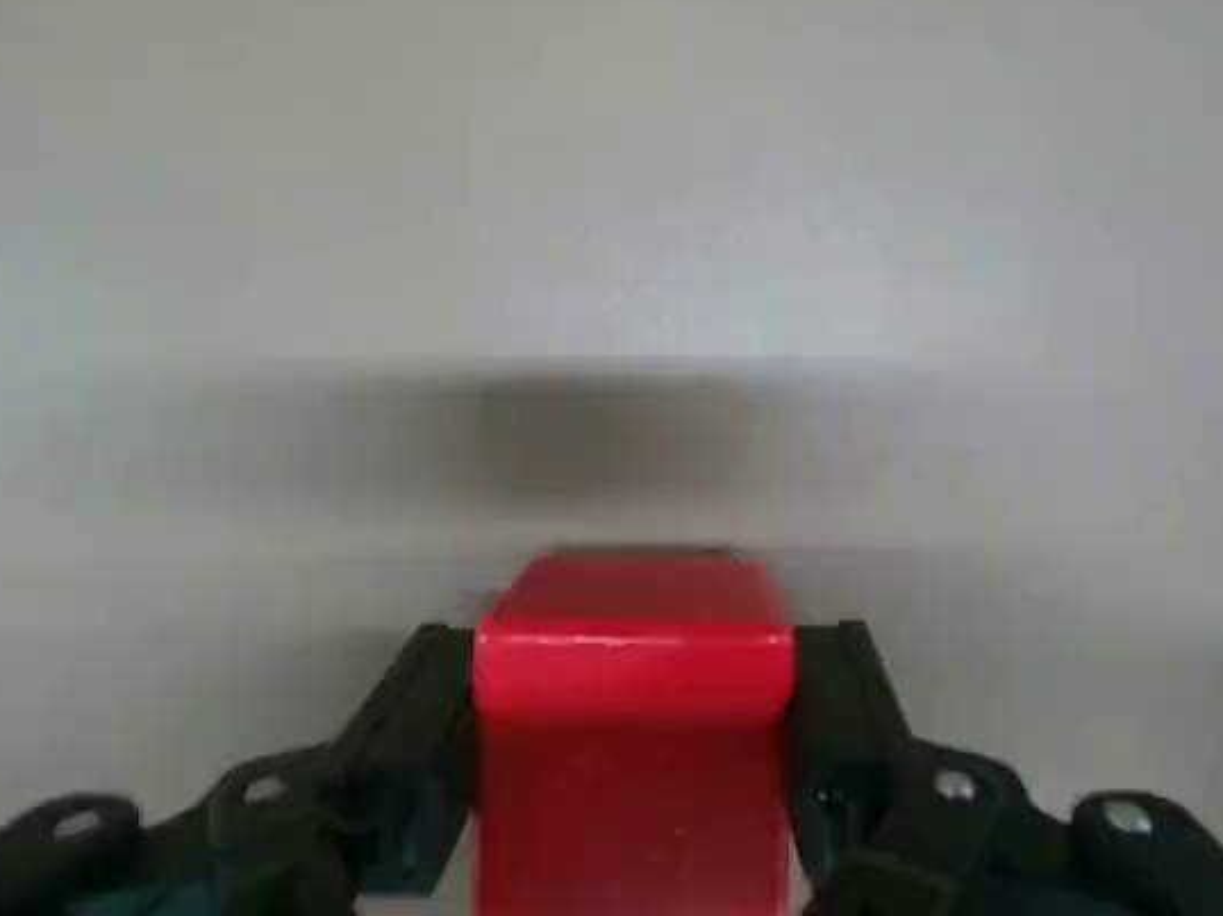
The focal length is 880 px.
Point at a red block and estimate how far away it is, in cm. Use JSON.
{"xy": [635, 676], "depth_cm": 12.2}
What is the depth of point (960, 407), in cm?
20.2
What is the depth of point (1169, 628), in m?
0.204
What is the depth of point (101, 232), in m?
0.195
